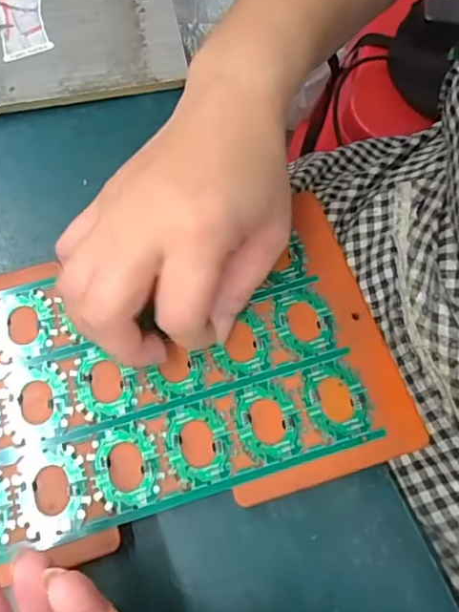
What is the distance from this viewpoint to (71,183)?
0.308 m

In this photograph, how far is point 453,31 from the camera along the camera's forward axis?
65.3cm

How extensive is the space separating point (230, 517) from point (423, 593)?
0.086 metres

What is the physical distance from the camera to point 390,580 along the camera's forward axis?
0.865ft

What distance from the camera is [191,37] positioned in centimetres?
84.0

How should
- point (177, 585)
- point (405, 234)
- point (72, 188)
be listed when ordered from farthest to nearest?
point (405, 234) → point (72, 188) → point (177, 585)

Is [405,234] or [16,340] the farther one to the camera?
[405,234]

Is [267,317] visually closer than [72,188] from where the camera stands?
Yes

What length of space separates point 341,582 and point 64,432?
13.8 centimetres

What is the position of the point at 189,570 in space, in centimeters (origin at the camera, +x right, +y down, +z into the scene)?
(-2.0, 11.4, 26.0)

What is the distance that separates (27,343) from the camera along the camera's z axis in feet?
0.866

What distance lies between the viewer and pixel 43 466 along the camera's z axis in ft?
0.818

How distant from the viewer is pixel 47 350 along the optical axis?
263 mm

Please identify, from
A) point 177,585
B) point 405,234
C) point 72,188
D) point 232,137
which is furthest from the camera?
point 405,234

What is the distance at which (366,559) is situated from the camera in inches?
10.46

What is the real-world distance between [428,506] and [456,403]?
0.063 m

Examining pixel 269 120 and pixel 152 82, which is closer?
pixel 269 120

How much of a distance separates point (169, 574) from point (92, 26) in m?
0.321

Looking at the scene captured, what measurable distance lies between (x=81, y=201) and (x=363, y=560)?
22.9cm

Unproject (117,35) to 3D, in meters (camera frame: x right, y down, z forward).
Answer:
(-0.075, -0.182, 0.328)

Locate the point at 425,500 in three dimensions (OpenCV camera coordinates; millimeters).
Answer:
(104, 102, 330)

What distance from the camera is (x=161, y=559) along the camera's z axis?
26.0cm

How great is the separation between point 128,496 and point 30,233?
0.151m
